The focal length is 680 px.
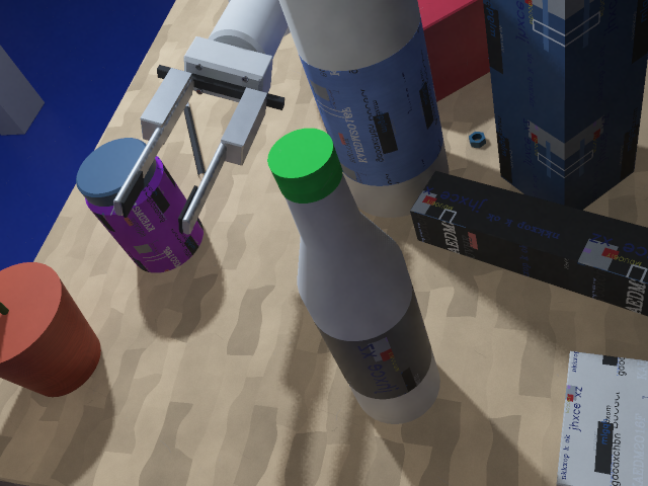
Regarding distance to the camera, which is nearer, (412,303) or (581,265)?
(412,303)

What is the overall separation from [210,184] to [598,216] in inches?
10.32

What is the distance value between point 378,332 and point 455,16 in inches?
12.94

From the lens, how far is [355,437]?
458 millimetres

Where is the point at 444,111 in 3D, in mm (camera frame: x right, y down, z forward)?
(110, -120, 622)

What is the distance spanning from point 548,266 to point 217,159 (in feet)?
0.777

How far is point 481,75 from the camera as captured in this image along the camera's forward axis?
63.4 centimetres

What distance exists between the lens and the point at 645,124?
552 mm

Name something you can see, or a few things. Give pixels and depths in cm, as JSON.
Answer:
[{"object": "pencil", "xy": [194, 142], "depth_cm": 68.1}, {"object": "bottle", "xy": [355, 284], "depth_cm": 34.0}, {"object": "jar", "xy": [150, 212], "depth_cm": 53.7}]

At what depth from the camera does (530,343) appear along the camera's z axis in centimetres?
46.5

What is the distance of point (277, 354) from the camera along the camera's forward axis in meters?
0.514

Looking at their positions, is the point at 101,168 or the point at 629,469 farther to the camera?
the point at 101,168

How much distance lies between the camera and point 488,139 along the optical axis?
1.928 feet

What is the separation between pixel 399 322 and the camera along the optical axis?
0.370m

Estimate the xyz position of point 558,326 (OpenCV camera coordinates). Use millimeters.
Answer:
(161, 57, 467)

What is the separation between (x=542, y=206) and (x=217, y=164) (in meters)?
0.229

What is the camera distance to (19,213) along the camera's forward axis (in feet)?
5.548

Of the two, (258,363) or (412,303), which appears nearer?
(412,303)
